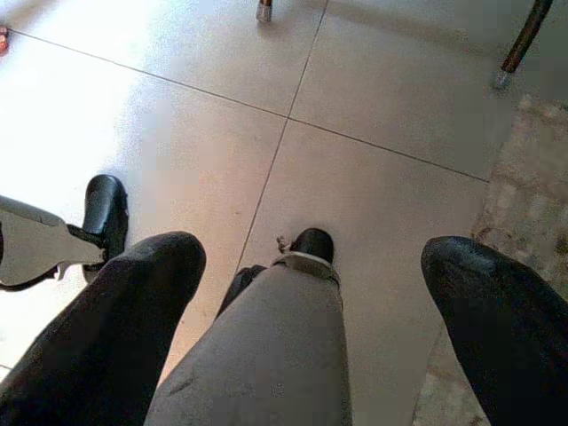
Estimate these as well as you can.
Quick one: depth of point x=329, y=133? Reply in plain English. The distance from the camera to point x=329, y=133 is 588 mm.
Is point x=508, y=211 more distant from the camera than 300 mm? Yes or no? yes
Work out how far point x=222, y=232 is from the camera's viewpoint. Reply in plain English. Measured from the camera, point x=222, y=232 is 602 mm away.
